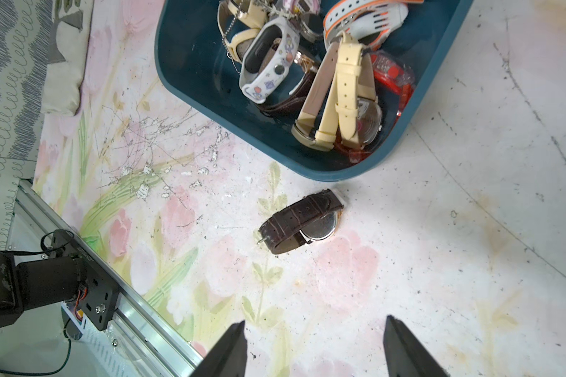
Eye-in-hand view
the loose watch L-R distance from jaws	left 1 cm
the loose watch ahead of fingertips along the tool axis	8 cm
